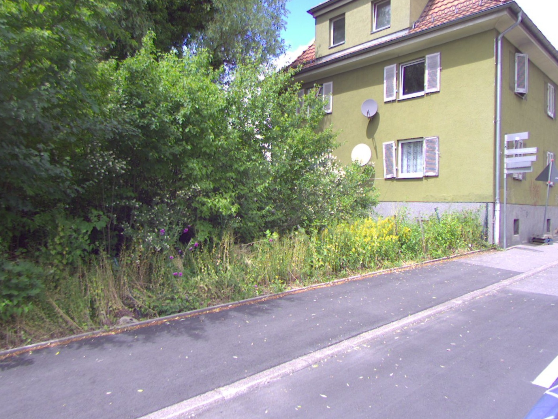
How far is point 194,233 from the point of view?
6.78m

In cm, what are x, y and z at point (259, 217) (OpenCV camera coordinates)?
(-40, 15, 774)

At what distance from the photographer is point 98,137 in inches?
209

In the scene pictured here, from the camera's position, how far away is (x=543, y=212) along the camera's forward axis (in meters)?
16.2

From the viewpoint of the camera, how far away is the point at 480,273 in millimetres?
8340

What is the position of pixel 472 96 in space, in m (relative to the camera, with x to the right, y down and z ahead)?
(6.06, -3.45, 12.91)

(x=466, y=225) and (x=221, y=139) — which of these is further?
(x=466, y=225)

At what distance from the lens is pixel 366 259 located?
8259mm

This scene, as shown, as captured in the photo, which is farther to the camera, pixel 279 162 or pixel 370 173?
pixel 370 173

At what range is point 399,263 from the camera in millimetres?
8625

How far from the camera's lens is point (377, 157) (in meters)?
15.2

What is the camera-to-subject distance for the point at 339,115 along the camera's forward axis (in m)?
16.4

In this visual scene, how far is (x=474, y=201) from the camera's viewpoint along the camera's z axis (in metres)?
12.9

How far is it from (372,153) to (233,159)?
9388 millimetres

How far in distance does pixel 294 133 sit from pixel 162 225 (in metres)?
4.36

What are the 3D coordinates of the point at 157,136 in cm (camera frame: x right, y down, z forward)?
(-195, -113, 612)

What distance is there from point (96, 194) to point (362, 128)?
11.8m

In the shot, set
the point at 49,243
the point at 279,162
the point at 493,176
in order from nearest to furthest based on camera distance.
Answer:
the point at 49,243
the point at 279,162
the point at 493,176

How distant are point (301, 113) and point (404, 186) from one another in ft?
26.9

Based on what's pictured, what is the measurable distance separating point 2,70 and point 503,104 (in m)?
13.6

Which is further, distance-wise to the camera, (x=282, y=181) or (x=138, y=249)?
(x=282, y=181)

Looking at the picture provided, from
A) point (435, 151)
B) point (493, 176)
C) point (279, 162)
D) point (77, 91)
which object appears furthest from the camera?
point (435, 151)

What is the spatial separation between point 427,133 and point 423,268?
6831 mm
